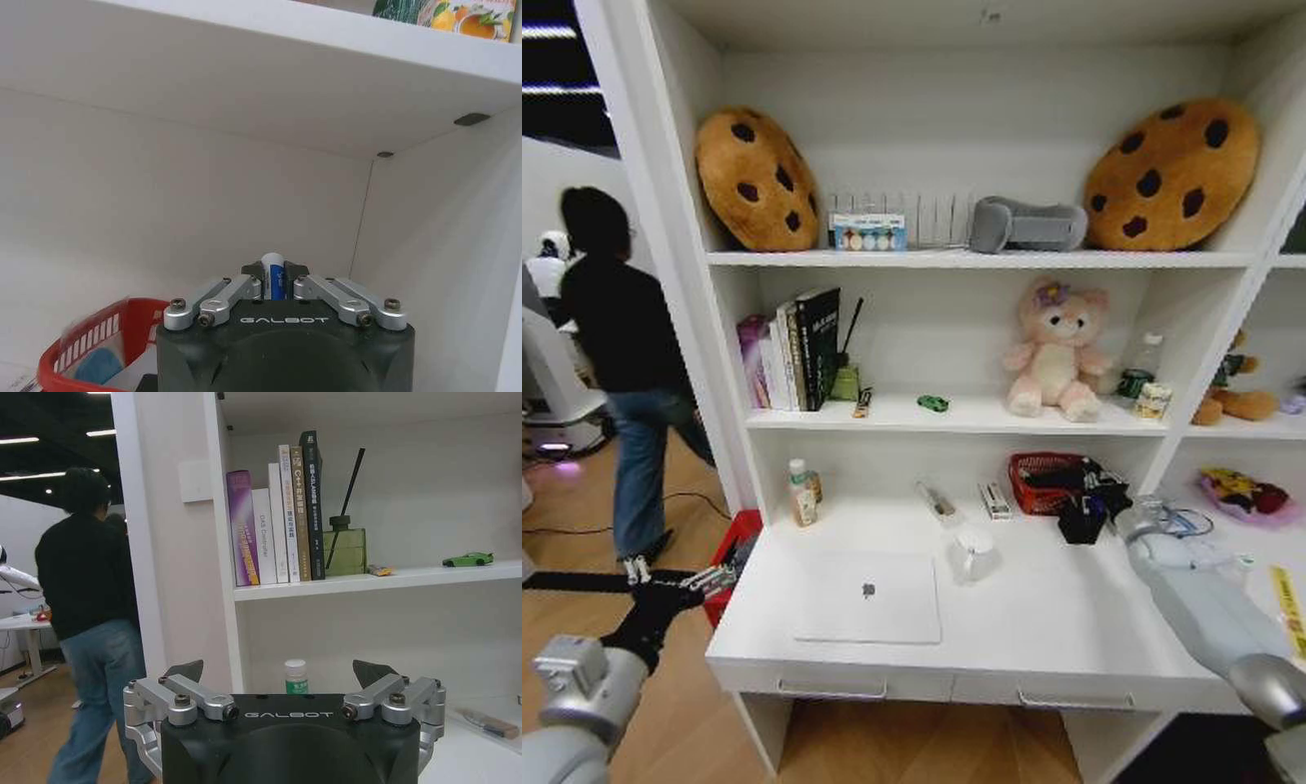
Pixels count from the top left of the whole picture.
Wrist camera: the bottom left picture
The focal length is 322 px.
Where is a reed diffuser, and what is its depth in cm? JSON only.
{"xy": [343, 548], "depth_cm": 63.2}
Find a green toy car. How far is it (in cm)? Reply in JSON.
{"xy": [469, 559], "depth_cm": 59.1}
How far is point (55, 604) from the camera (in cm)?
132.0
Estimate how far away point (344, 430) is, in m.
0.723
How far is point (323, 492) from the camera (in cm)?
74.2
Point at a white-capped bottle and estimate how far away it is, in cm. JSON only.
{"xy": [295, 676], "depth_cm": 56.4}
